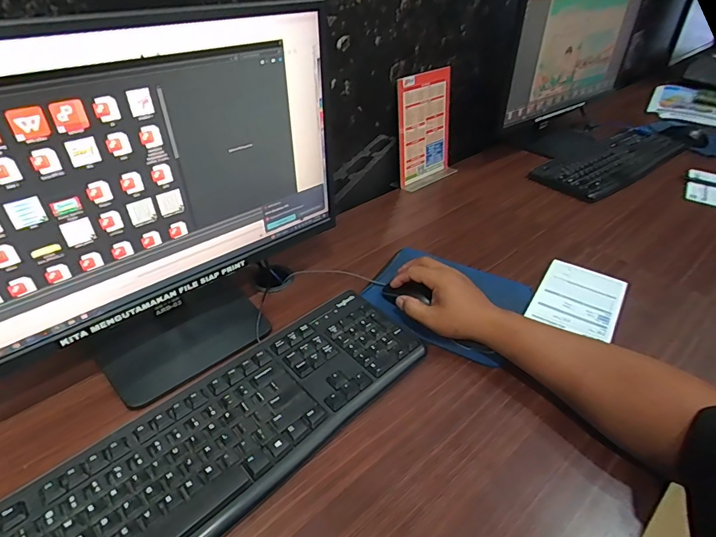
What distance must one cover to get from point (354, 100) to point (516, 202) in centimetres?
42.8

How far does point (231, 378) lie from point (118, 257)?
0.18 metres

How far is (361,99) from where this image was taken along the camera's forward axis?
2.464ft

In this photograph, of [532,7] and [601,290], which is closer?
[601,290]

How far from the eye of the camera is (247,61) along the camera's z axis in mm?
445

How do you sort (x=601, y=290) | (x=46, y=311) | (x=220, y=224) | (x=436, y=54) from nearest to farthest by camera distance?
(x=46, y=311)
(x=220, y=224)
(x=601, y=290)
(x=436, y=54)

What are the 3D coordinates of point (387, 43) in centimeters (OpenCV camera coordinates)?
(5.0, -38.3, 72.8)

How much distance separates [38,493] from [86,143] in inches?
12.43

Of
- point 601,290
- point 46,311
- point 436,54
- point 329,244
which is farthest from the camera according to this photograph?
point 436,54

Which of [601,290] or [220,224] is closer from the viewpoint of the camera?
[220,224]

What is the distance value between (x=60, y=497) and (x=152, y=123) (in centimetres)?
35.1

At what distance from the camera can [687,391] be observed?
0.40 metres

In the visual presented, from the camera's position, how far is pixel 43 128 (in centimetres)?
35.5

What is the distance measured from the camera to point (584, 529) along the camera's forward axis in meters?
0.38

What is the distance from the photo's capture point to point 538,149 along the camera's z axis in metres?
1.05

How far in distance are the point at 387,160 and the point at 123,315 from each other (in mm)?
571

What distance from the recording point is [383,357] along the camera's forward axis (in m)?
0.51

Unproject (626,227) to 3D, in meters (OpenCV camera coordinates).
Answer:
(0.526, -0.080, 0.837)

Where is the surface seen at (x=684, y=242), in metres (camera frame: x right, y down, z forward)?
(0.624, -0.049, 0.814)

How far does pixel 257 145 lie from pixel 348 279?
245 millimetres

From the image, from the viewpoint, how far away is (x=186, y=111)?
0.42 m

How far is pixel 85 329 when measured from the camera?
1.486 ft

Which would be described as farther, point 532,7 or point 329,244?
point 532,7
